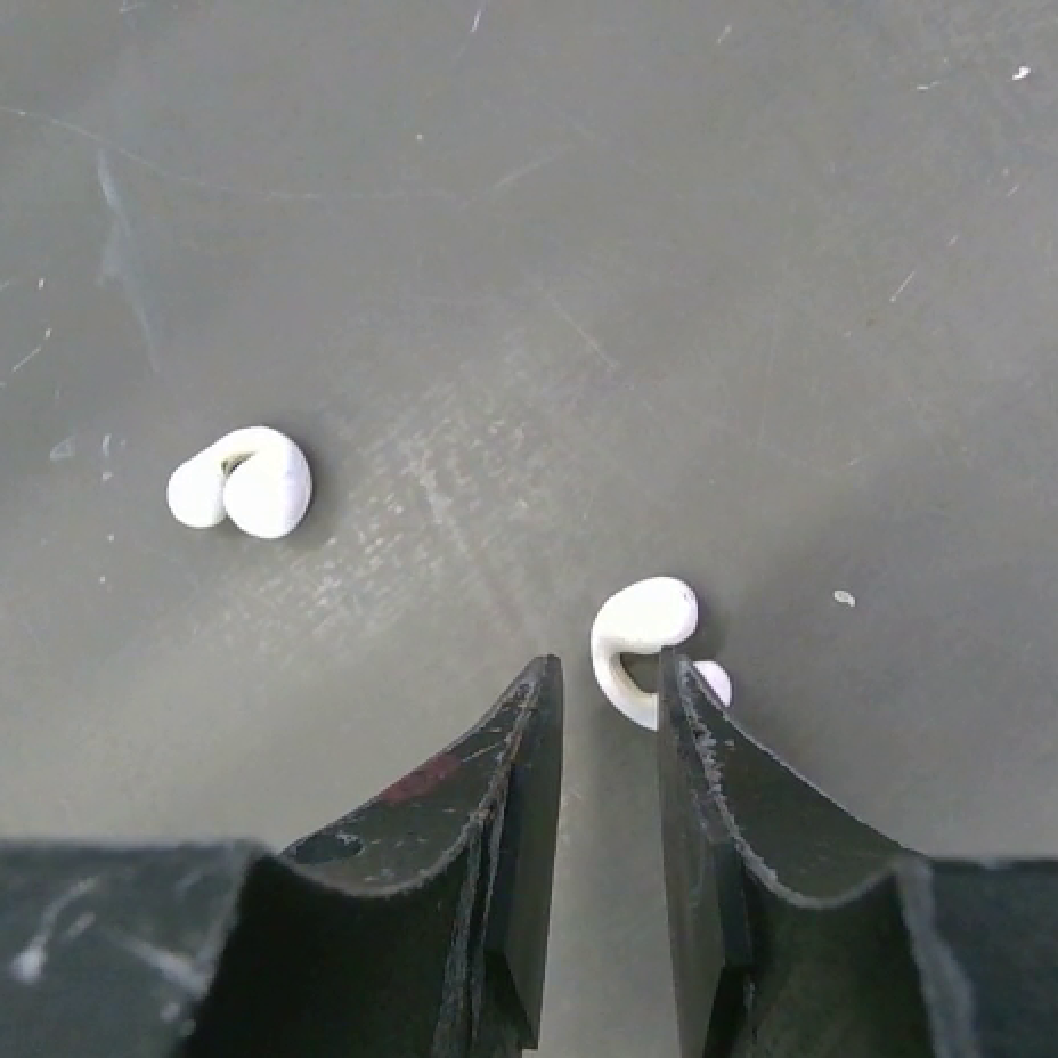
- width of the small white curved plastic earbud at pixel (x=251, y=477) in scene: 1 inch
